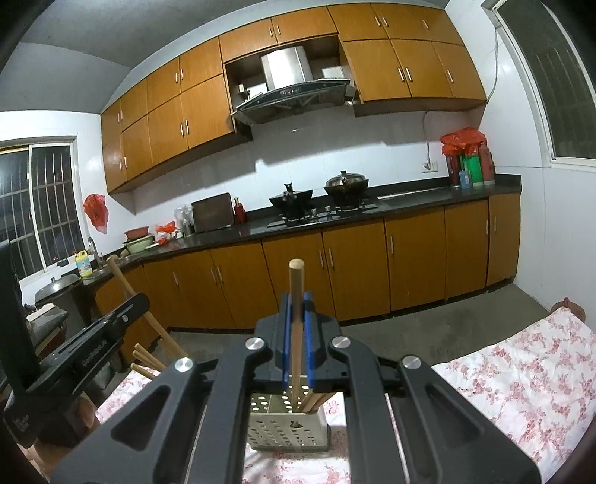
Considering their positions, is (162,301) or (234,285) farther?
(162,301)

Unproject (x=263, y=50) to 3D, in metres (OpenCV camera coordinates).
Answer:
(-0.248, -1.451, 1.261)

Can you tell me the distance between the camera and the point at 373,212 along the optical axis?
1.277 meters

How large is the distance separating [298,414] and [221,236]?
151.8cm

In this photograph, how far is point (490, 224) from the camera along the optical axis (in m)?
1.143

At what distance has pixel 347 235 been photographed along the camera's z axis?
1335 mm

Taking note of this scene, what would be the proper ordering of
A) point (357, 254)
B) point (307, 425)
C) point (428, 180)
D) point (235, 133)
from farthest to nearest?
point (428, 180), point (235, 133), point (357, 254), point (307, 425)

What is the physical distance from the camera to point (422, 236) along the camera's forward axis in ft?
4.145

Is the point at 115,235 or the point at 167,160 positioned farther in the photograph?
the point at 115,235

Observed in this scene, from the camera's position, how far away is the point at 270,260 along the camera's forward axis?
144.7 centimetres

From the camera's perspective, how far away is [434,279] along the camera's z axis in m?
1.324

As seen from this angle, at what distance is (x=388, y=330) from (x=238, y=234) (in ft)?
3.923

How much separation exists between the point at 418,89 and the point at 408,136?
1.558 ft

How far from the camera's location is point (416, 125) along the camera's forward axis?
1.567m

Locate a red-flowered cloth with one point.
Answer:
(514, 376)

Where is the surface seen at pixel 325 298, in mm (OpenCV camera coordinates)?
(193, 363, 1468)

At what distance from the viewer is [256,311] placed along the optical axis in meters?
1.580

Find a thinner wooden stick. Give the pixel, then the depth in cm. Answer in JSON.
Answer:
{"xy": [296, 290], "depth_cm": 10.5}

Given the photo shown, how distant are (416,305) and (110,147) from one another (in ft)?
10.297
